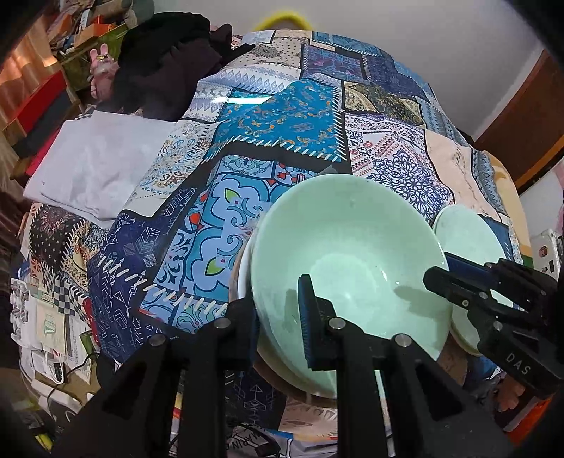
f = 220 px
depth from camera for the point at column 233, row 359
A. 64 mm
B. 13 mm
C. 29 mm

A. 64 mm

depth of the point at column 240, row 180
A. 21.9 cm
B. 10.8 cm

A. 21.9 cm

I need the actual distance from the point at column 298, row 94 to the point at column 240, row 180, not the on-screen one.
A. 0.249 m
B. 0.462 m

A. 0.249 m

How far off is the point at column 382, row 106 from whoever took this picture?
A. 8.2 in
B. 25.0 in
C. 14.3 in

C. 14.3 in

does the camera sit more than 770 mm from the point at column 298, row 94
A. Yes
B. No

B. No

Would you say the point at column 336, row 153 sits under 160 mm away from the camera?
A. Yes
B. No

B. No

